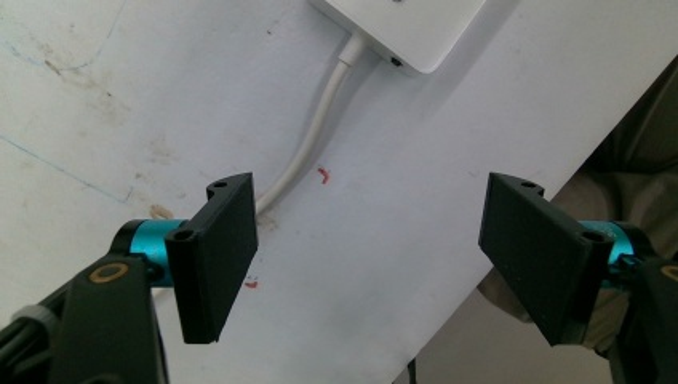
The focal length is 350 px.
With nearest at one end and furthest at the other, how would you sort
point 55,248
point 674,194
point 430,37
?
point 430,37 → point 55,248 → point 674,194

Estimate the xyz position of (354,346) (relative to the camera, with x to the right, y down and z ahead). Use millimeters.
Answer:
(12, 121, 273)

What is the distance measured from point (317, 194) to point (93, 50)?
15.9cm

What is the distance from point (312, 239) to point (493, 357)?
121.8 cm

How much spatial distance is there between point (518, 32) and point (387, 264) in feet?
0.57

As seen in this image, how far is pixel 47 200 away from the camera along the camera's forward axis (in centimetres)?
22.6

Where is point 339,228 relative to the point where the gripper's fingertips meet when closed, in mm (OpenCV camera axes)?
(-9, 18, 130)

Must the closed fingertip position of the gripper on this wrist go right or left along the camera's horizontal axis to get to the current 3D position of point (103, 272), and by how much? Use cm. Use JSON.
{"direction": "left", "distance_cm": 5.6}

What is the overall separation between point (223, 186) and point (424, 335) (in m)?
0.23

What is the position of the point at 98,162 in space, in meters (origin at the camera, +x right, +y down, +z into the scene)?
(-0.155, -0.019, 0.221)

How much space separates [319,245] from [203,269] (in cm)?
17.4

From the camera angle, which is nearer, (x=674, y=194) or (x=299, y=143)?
(x=299, y=143)

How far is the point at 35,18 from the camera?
7.74 inches

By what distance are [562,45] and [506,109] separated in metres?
0.05

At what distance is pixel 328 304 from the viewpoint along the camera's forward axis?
10.25 inches

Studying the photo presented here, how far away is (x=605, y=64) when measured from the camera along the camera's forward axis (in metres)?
0.22

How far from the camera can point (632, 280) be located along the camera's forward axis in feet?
0.23

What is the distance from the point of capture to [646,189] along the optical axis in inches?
16.39

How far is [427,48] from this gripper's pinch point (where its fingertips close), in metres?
0.12

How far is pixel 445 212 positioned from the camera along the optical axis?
9.62 inches

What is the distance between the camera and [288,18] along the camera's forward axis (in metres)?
0.20

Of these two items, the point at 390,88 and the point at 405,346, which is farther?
the point at 405,346

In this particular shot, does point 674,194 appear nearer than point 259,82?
No

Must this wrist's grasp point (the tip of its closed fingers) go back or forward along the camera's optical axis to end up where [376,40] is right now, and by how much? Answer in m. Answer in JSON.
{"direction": "forward", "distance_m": 0.071}

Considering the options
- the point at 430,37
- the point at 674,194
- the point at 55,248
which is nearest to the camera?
the point at 430,37

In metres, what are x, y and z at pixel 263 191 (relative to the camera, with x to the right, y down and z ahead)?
(-0.051, -0.001, 0.233)

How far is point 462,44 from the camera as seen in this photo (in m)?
0.21
